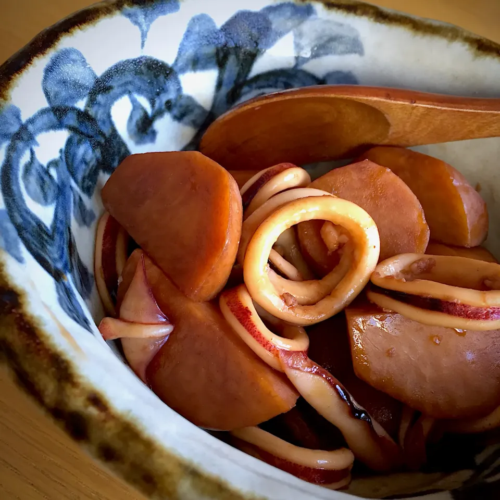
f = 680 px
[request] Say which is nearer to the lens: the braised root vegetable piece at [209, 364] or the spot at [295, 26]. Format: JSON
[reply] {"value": "braised root vegetable piece at [209, 364]"}
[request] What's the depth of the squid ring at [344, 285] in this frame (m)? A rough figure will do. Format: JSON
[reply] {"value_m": 0.21}
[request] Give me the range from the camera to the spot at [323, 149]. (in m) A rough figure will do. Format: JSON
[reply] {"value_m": 0.25}
